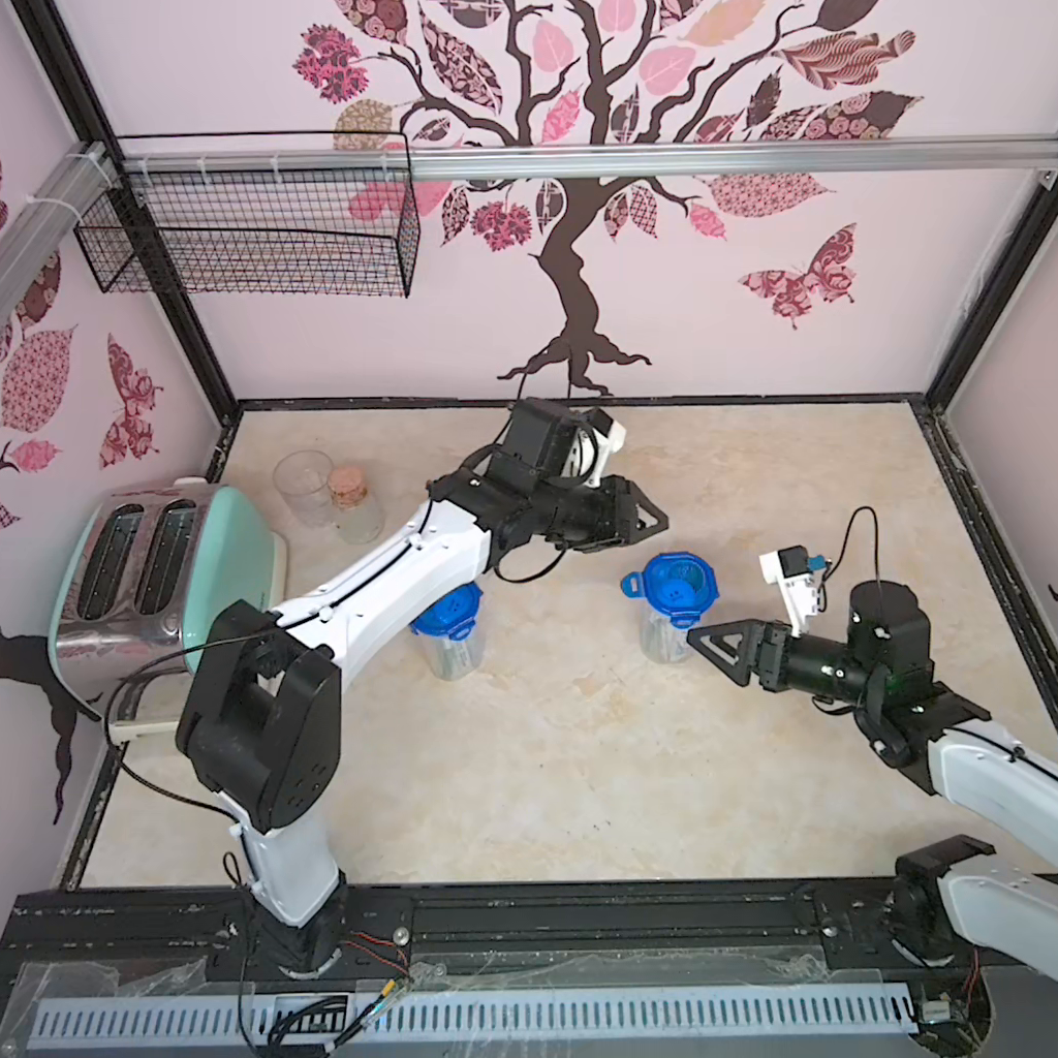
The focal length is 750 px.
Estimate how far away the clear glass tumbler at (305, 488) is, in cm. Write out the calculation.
Physical size ≈ 11.7 cm
Edge pixels: (305, 448), (305, 528)
Size in the image = 528 - 448 = 80 px
Depth = focal length × physical size / size in the image = 750 × 11.7 / 80 = 109.7 cm
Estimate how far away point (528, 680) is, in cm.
93.3
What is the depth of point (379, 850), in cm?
81.4
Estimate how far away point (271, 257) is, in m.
0.86
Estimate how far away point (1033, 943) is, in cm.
55.6
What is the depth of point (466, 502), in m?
0.62
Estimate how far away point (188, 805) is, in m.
0.50
